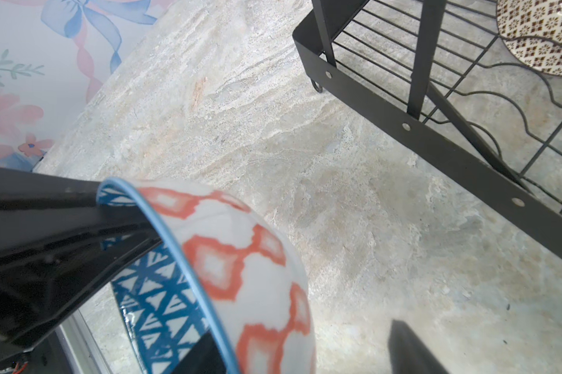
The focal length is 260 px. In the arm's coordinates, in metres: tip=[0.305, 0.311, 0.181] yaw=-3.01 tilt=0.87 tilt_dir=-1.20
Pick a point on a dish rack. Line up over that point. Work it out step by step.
Dish rack: at (443, 80)
Where the gripper would land: (305, 335)
Offset right in the image ≈ 0.113 m
Offset up in the image ≈ 0.217 m
Image right, in the arm's axes = (cos(yaw), sin(yaw)) = (cos(-3.01), sin(-3.01)) = (-0.991, -0.131)
Image up, in the arm's axes = (-sin(yaw), cos(yaw)) = (0.131, -0.991)
Move = offset right × image right + offset up × image up = 0.113 × (-0.991, -0.131) + 0.217 × (0.131, -0.991) = (-0.084, -0.230) m
Target = tip + move = (0.305, 0.311) + (-0.084, -0.230) = (0.221, 0.081) m
Distance to move = √((-0.084)² + (-0.230)²) = 0.245 m
Lined up to begin with (within 0.02 m)? 0.245 ≥ 0.02, so no
